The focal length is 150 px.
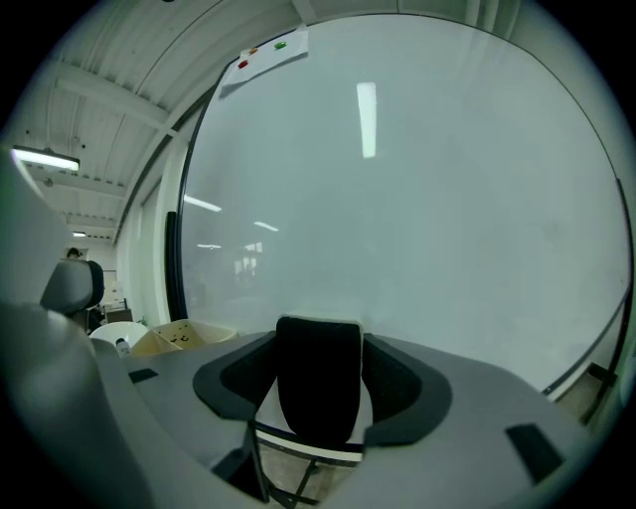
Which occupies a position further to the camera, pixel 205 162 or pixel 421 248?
pixel 205 162

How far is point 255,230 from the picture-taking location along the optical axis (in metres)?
0.13

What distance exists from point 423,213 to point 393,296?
62mm

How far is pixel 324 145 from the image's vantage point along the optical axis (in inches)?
4.42

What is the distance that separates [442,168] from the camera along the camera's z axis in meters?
0.08

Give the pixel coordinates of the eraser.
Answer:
[319,393]

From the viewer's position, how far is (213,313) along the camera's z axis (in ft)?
0.48

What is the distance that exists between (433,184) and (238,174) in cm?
18.3

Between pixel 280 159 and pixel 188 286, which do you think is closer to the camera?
pixel 280 159

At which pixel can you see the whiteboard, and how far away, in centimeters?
(418, 198), 9.1 centimeters

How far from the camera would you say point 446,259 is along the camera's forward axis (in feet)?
0.28

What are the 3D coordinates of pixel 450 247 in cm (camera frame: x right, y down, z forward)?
(9.0, -0.8, 8.4)

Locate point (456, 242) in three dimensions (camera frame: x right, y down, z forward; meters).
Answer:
(0.095, -0.011, 0.082)

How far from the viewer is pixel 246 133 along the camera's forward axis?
14.2 cm

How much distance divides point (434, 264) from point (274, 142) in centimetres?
17.9

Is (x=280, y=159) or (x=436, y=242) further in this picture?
(x=280, y=159)

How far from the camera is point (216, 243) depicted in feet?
0.48

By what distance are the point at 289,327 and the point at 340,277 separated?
1.94 inches

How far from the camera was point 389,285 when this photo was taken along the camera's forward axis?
0.315 feet
